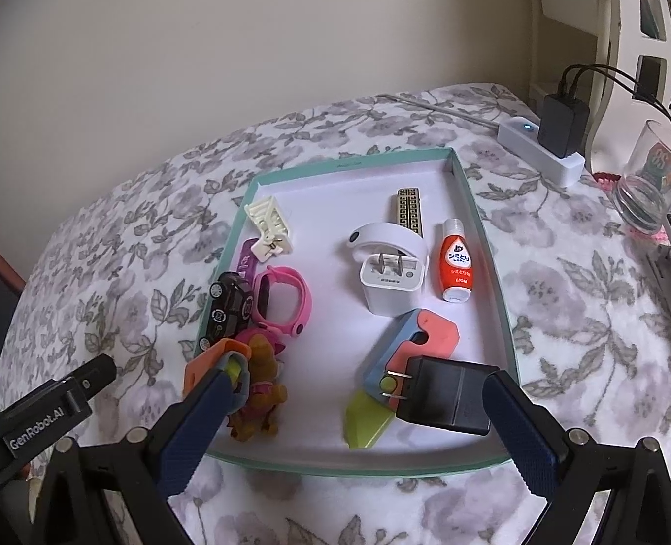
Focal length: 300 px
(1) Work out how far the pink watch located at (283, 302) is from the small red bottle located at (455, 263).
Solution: approximately 0.146 m
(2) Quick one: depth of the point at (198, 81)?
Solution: approximately 0.459 m
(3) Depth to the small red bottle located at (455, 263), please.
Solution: approximately 0.215 m
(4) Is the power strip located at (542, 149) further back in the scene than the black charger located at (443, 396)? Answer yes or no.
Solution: yes
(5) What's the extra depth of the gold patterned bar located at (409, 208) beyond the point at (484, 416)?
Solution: approximately 0.121 m
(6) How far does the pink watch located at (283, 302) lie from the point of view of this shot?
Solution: approximately 0.259 m
